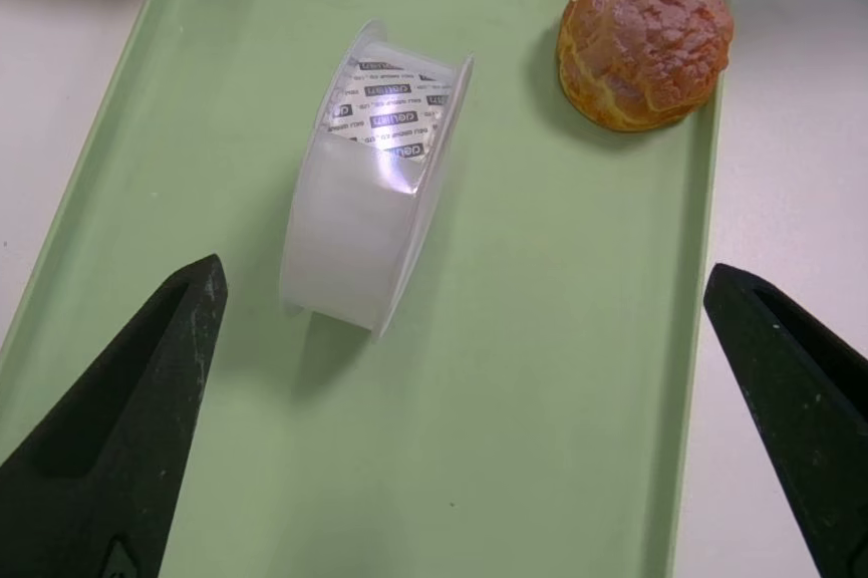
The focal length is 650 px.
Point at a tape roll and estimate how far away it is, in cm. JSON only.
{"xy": [367, 188], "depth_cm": 18.4}
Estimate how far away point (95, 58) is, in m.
0.293
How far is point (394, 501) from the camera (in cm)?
25.4
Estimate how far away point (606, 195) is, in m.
0.296
